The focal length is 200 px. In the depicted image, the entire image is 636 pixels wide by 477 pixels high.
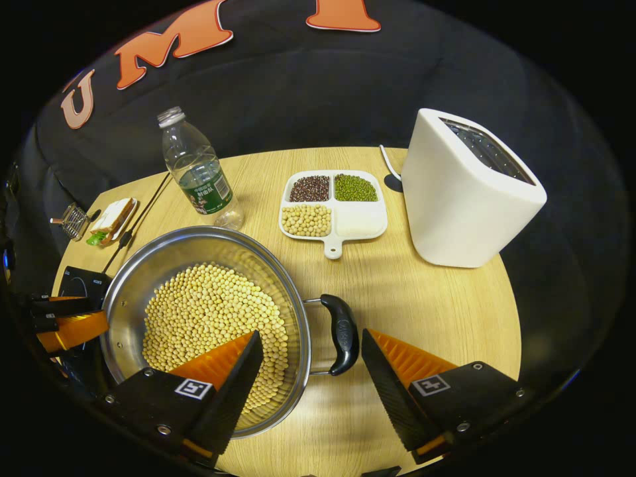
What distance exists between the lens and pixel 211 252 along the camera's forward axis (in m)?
0.213

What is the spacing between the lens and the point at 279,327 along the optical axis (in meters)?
0.183

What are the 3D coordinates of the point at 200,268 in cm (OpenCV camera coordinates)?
(-15.1, 4.1, 22.3)

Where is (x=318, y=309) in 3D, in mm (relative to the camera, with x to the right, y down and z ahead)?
(1, 88, 211)

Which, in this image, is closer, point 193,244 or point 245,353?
point 245,353

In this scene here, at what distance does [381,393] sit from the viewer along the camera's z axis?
2.81 inches

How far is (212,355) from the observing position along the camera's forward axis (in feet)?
0.280

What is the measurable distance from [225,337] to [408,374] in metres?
0.190

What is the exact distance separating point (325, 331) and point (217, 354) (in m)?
0.133

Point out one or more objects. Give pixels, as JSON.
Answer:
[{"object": "water bottle", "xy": [198, 172]}, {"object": "white toaster", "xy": [466, 192]}]

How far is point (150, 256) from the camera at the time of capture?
0.183 meters

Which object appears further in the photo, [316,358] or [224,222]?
[224,222]

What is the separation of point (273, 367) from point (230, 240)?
0.511 feet

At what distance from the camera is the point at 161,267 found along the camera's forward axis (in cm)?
20.0

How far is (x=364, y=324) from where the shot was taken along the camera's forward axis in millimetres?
195

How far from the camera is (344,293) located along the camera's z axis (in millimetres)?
220

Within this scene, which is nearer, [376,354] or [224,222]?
[376,354]

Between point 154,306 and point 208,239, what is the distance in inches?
5.72
